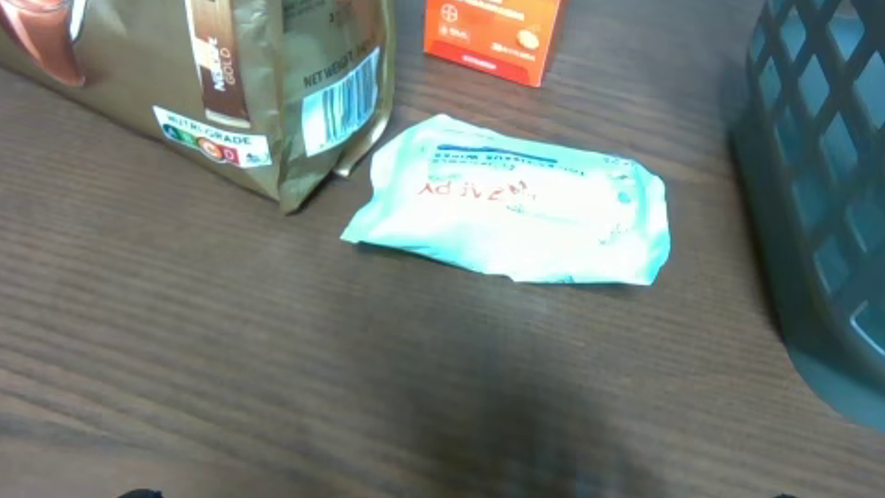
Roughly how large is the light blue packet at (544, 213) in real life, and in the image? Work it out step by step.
Actual size ≈ 12.7 cm
Endpoints: (372, 172), (669, 243)
Apparent size = sqrt((669 - 372)^2 + (243 - 172)^2) = 305 px
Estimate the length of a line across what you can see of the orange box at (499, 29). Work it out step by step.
Actual size ≈ 6.7 cm
Endpoints: (427, 24), (554, 33)
Apparent size = sqrt((554 - 427)^2 + (33 - 24)^2) = 127 px
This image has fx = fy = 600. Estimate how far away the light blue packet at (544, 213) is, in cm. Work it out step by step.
Depth = focal length * actual size / apparent size = 600 * 12.7 / 305 = 25.0 cm
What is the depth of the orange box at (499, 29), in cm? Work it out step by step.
Depth = focal length * actual size / apparent size = 600 * 6.7 / 127 = 31.7 cm
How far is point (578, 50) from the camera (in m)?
0.353
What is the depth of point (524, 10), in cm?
29.4
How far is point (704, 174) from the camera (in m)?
0.303
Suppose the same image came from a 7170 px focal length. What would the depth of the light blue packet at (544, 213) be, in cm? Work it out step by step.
Depth = focal length * actual size / apparent size = 7170 * 12.7 / 305 = 298.6 cm
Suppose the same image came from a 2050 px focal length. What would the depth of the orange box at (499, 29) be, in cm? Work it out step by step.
Depth = focal length * actual size / apparent size = 2050 * 6.7 / 127 = 108.1 cm
